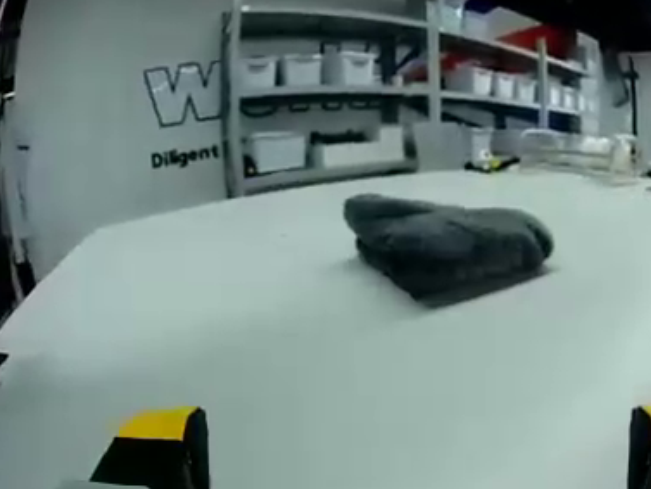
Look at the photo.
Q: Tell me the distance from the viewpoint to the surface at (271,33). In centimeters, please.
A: 263.5 cm
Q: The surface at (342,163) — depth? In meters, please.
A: 2.715 m
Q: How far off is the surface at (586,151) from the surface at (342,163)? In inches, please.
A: 74.4 in
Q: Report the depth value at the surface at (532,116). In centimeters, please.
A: 392.2 cm
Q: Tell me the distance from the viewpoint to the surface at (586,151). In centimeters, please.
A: 100.7 cm
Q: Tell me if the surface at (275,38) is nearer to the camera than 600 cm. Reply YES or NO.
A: YES
